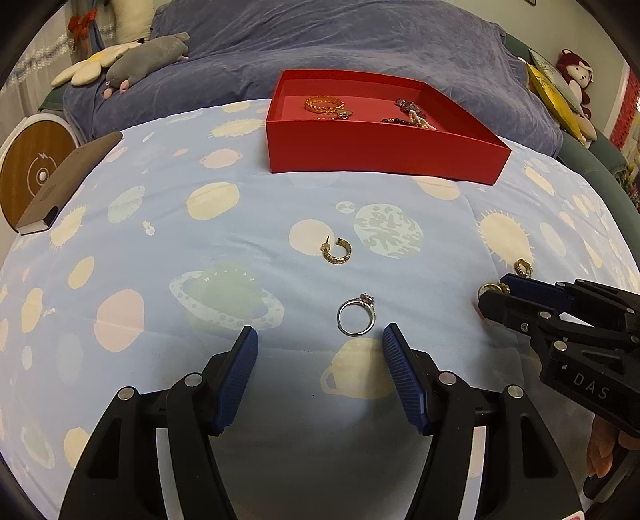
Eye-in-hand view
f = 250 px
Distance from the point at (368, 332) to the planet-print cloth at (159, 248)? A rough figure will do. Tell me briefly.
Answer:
~0.15 m
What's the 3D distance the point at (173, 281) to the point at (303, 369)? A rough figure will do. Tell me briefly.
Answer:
Around 0.10 m, point to point.
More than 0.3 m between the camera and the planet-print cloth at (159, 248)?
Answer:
No.
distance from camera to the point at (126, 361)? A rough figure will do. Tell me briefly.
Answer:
Around 0.10 m.
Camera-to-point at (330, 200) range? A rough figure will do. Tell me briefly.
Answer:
0.18 m or so.
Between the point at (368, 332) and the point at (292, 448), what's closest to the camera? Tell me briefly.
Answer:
Looks like the point at (292, 448).
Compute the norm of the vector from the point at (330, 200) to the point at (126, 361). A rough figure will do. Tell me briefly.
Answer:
approx 0.18 m
